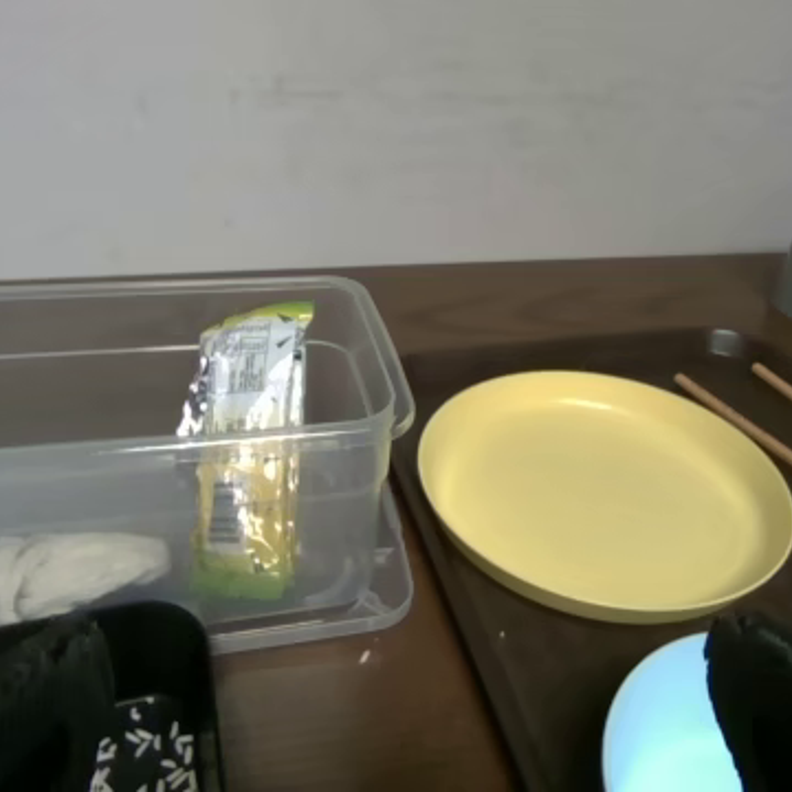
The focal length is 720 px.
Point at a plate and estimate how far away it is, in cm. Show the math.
Location: (612, 502)
Edges: (420, 442), (789, 553)
Size in pixels = sqrt((789 - 420)**2 + (553 - 442)**2) = 385 px
Real size ~ 17.9 cm
Depth = focal length * real size / size in pixels = 720 * 17.9 / 385 = 33.5 cm
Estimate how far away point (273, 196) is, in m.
0.572
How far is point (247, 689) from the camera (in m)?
0.269
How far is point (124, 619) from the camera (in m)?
0.247
